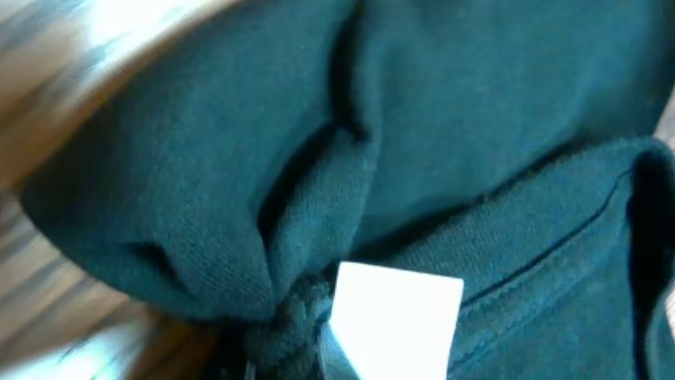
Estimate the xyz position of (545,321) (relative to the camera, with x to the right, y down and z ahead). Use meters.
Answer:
(0.063, 0.040, 0.168)

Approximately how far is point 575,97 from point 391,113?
76 mm

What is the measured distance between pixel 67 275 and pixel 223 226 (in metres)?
0.028

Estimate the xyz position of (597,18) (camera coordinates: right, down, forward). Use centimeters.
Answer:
(7.8, -5.2, 16.0)

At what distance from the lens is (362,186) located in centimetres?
11.5

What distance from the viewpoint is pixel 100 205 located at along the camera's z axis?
8.0 cm

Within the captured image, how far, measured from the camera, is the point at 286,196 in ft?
0.351

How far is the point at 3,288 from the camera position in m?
0.081

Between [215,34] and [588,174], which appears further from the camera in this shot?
[588,174]

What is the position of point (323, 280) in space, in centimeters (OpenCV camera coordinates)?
(-0.3, 1.9, 10.8)

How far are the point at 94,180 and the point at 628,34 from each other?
0.169 meters

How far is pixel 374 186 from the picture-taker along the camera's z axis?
121 mm

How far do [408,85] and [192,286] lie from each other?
6.5 cm

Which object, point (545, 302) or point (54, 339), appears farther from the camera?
point (545, 302)

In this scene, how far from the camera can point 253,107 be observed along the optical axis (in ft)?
0.321

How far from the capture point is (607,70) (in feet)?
0.562

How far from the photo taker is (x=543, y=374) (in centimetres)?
16.6

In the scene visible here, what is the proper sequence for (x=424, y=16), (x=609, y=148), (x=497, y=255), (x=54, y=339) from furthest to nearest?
(x=609, y=148) > (x=497, y=255) > (x=424, y=16) > (x=54, y=339)

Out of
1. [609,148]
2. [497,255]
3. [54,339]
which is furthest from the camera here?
[609,148]

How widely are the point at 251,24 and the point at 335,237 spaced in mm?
47

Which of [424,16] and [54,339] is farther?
[424,16]

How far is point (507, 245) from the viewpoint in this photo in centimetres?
15.1

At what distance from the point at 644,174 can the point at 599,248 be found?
0.032m
